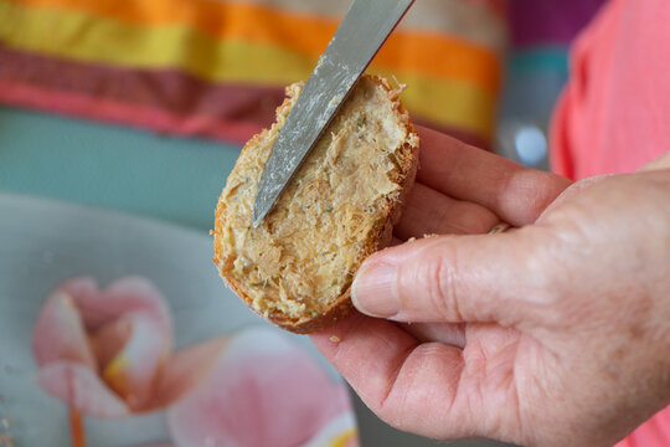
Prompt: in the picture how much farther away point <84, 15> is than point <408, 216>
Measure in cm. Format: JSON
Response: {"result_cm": 10}

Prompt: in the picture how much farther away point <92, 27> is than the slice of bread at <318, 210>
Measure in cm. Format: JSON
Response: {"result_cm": 12}

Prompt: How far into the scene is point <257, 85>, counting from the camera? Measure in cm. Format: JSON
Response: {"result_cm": 39}

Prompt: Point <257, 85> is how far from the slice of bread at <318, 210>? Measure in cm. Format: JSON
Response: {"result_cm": 14}

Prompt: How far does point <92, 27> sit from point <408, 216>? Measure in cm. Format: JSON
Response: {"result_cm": 18}

